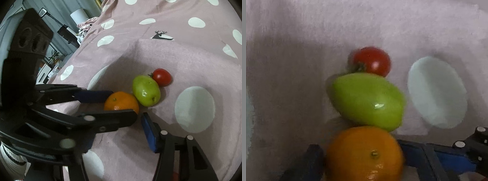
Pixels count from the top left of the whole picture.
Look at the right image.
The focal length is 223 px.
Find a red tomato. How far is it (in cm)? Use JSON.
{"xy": [370, 61], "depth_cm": 15.6}
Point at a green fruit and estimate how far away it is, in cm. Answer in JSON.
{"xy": [367, 101], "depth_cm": 13.3}
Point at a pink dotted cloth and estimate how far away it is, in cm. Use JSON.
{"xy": [336, 8], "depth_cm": 17.1}
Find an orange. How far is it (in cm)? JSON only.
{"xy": [364, 163], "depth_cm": 10.5}
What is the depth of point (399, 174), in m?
0.113
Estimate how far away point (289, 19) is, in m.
0.147
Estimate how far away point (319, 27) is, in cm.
16.5
